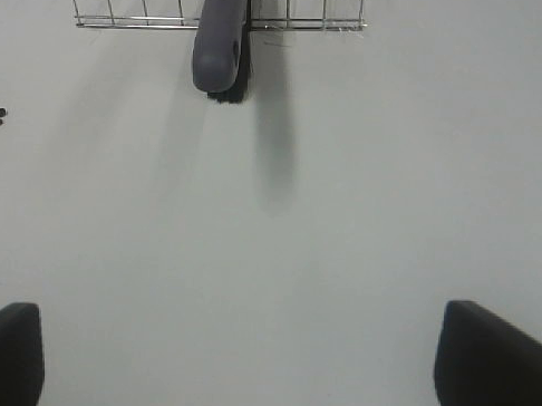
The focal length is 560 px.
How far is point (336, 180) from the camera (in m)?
0.446
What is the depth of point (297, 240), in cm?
41.1
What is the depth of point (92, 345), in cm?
36.8
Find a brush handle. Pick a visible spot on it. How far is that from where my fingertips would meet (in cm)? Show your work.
Where the fingertips would meet: pixel (240, 341), depth ~ 12.0 cm
Brush handle: pixel (218, 42), depth ~ 33.8 cm
Ahead = object depth - fingertip depth = 33.8 - 12.0 = 21.8 cm
Right of the fingertips ~ -1.3 cm
Down from the fingertips ~ -12.4 cm
Straight-line distance = sqrt(ahead**2 + right**2 + down**2) = sqrt(21.8**2 + (-1.3)**2 + (-12.4)**2) = 25.1 cm
